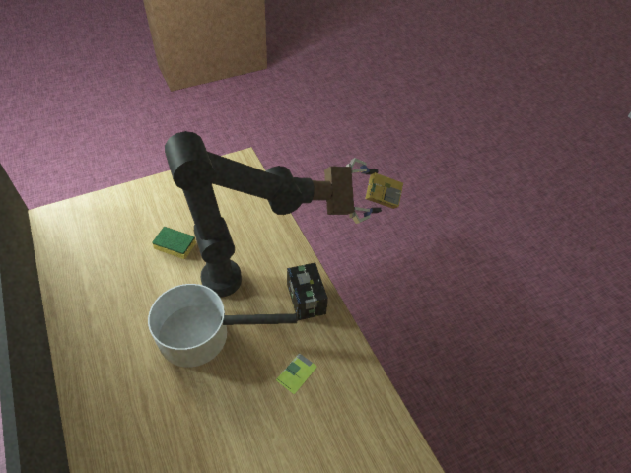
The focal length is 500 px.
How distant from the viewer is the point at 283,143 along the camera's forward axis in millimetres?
2585

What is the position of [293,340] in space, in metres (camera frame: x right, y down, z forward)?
(-0.054, 0.250, 1.199)

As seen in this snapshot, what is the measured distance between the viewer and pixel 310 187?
1159 millimetres

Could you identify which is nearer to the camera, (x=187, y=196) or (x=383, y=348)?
(x=187, y=196)

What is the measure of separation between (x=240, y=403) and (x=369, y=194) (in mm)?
577

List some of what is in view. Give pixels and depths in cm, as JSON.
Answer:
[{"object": "box", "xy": [307, 291], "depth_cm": 119.8}, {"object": "pot", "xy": [196, 322], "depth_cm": 121.3}, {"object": "sponge", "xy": [174, 242], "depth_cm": 133.2}]

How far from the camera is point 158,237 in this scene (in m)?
1.340

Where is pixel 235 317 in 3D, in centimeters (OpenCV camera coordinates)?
(-18.1, 18.3, 111.8)

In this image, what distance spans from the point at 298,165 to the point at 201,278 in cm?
132.7

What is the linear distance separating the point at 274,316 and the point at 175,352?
22.7 cm

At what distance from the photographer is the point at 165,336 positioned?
1186 mm

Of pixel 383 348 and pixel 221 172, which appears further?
pixel 383 348

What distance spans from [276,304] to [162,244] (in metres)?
0.353

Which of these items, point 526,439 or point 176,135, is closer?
point 176,135

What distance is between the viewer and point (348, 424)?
108.0cm

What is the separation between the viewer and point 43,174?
2374mm

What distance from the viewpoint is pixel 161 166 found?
2444mm

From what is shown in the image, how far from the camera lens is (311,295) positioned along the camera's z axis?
1192mm
